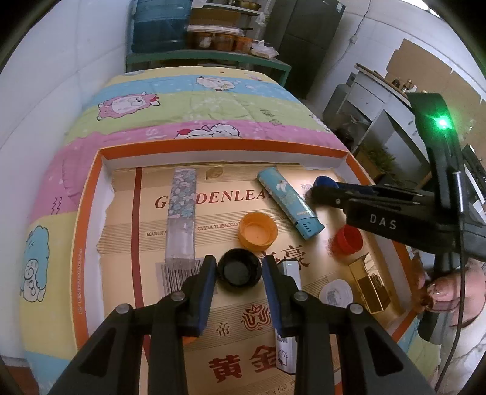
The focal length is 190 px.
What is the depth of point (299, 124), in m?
0.306
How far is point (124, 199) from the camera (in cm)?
14.1
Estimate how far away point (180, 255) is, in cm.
11.0
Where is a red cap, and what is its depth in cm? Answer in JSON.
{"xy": [347, 239], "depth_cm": 16.4}
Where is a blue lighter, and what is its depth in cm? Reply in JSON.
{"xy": [290, 203], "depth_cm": 16.6}
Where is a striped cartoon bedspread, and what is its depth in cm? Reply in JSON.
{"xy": [194, 106], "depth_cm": 25.8}
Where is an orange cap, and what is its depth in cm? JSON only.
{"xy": [258, 231], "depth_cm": 14.5}
